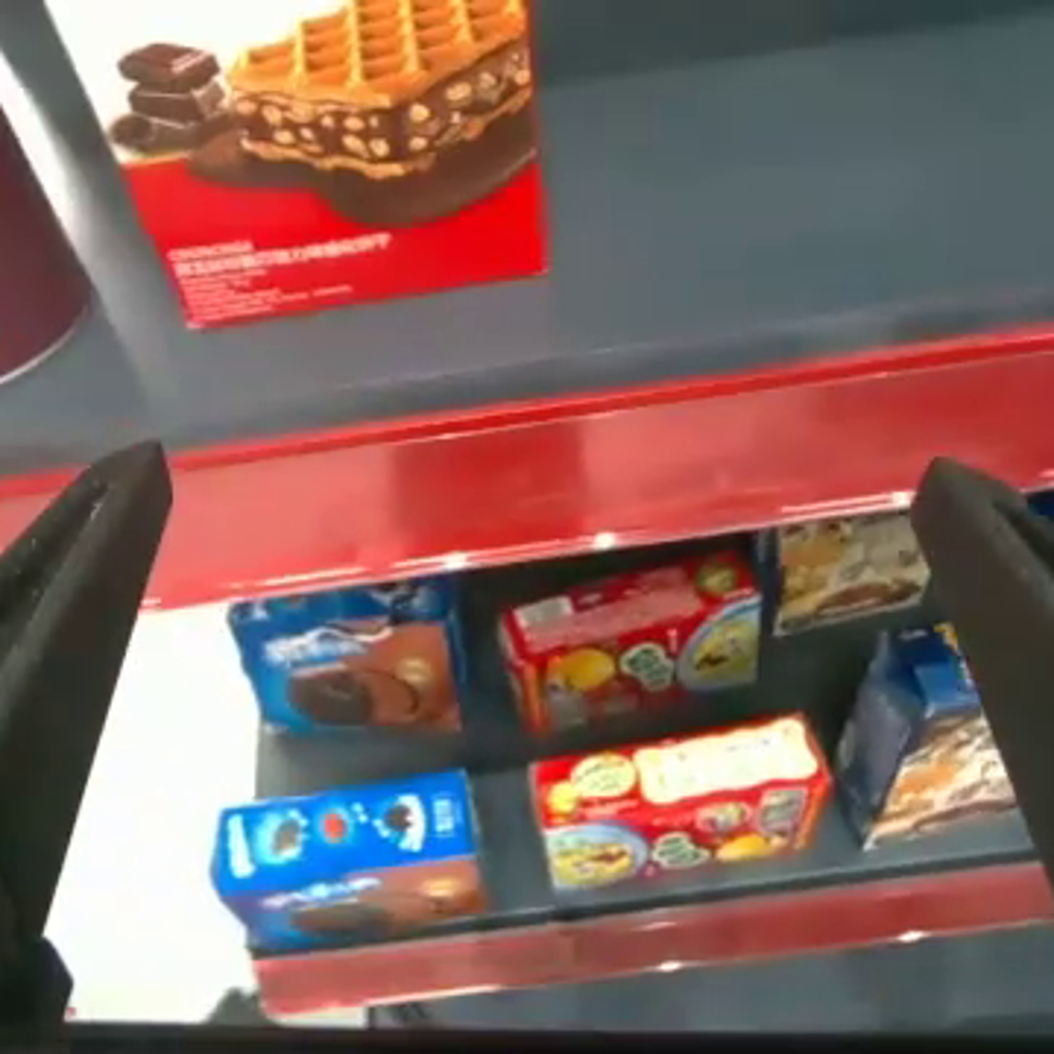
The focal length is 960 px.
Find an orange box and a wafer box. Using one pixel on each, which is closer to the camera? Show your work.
Orange box: pixel (704, 800), depth ≈ 44.8 cm
Wafer box: pixel (320, 121), depth ≈ 19.6 cm
Compare the depths: 19.6 < 44.8
Answer: wafer box
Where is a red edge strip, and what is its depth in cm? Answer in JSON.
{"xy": [988, 897], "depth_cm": 48.8}
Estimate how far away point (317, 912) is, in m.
0.46
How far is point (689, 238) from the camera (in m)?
0.23
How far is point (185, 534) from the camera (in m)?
0.21
